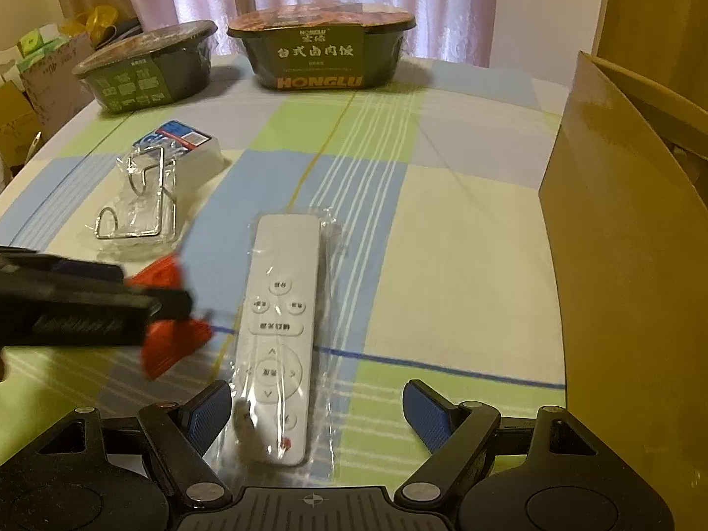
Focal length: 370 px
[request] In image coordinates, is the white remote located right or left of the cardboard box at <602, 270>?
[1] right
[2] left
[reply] [2] left
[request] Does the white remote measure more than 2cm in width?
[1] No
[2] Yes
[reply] [2] Yes
